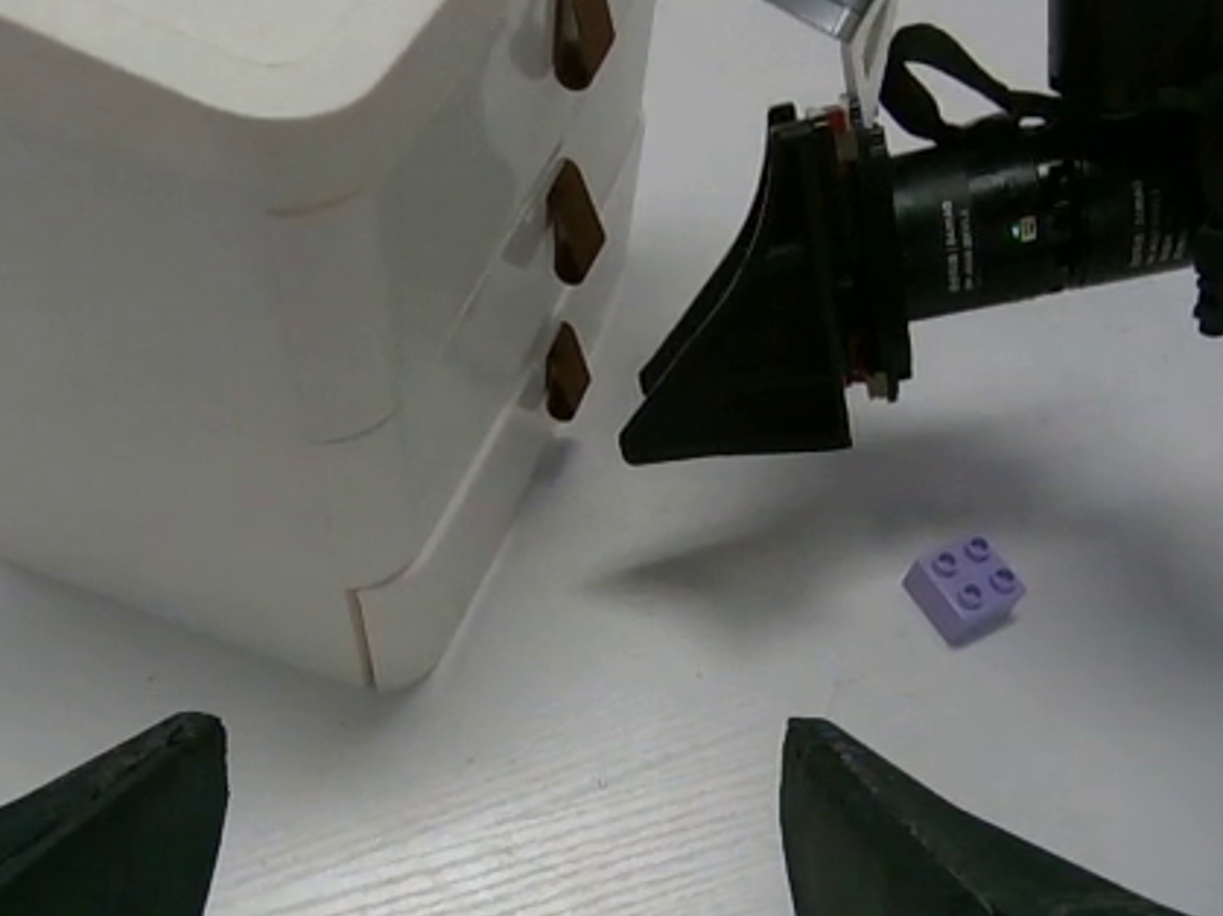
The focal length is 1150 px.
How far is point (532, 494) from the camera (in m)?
0.478
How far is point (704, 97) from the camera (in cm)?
60.8
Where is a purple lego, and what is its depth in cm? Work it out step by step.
Location: (958, 584)
Opposite edges: (937, 552), (995, 625)
Span in the image = sqrt((995 - 937)^2 + (625 - 552)^2) = 93 px
Actual span ≈ 3.6 cm
Depth = focal length * actual span / span in the image = 1150 * 3.6 / 93 = 44.5 cm
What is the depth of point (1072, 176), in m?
0.346
